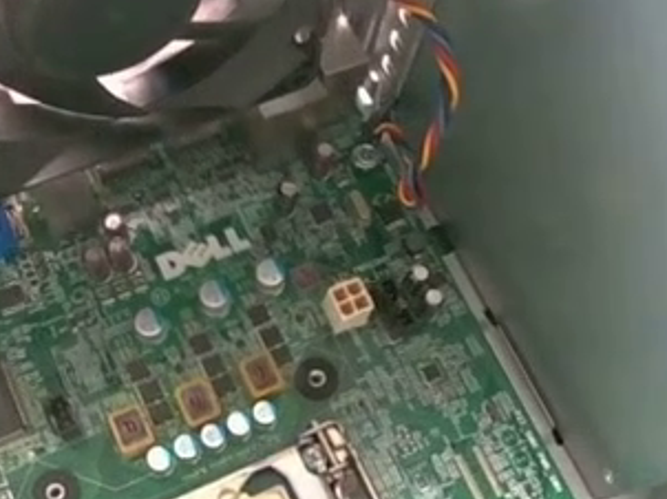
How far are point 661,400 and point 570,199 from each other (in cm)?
5.0

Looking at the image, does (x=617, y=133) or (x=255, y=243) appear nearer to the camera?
(x=617, y=133)

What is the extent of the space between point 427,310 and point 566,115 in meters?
0.075

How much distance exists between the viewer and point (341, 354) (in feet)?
0.798

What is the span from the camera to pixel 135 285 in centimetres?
24.3

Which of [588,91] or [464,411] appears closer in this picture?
[588,91]

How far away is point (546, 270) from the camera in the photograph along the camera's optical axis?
0.228 meters

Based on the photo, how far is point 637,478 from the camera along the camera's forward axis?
223 mm

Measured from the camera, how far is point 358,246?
0.844ft

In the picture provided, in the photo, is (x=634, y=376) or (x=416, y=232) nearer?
(x=634, y=376)

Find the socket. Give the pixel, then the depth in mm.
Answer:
[345, 473], 229 mm

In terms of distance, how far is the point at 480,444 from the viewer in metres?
0.239

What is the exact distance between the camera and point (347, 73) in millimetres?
250

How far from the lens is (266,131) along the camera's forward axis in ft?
0.813

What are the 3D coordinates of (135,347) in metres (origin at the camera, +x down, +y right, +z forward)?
(0.027, -0.054, 0.236)

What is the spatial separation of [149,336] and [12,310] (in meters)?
0.039

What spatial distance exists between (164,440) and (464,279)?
10.2 centimetres

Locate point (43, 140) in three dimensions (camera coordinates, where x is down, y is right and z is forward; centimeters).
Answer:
(-2.4, -6.5, 19.4)
